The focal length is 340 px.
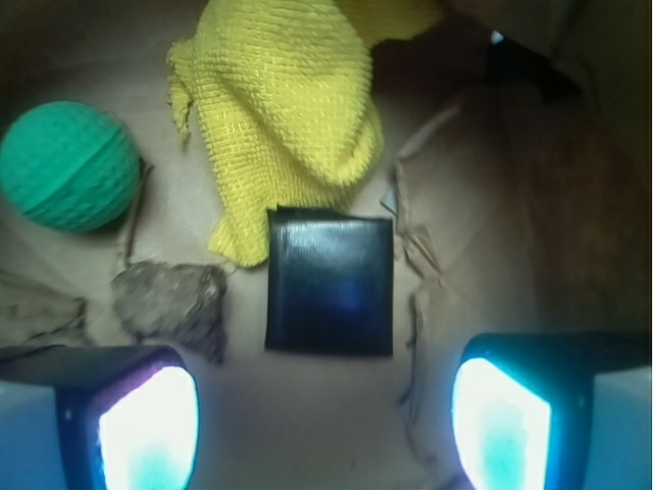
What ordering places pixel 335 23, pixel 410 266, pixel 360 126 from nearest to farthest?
pixel 335 23, pixel 360 126, pixel 410 266

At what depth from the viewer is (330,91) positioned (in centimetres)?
9.3

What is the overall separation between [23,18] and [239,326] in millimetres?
133

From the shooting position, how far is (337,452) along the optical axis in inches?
4.87

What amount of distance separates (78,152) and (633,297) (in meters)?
0.183

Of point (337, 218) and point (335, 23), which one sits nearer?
point (335, 23)

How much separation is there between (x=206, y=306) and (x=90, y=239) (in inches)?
2.24

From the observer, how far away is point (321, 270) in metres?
0.106

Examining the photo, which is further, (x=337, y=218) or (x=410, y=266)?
(x=410, y=266)

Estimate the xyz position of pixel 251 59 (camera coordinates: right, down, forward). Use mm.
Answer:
(-16, -50, 87)

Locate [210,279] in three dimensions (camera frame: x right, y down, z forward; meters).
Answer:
(-0.031, 0.009, 0.104)

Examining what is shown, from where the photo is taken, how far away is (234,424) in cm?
12.1

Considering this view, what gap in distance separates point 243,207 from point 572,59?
100mm

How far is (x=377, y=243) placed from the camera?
10.8 centimetres

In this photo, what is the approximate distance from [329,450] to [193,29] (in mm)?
166

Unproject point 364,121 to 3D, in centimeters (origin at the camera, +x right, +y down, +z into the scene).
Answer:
(1.8, -4.2, 10.9)

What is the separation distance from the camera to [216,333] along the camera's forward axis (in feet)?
0.359

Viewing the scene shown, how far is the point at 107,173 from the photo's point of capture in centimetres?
9.8

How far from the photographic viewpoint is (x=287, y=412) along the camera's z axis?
0.405 ft

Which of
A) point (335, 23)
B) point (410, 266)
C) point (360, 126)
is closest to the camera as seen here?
point (335, 23)

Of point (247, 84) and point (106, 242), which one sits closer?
point (247, 84)

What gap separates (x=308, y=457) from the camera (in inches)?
4.83

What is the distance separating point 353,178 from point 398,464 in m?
0.109
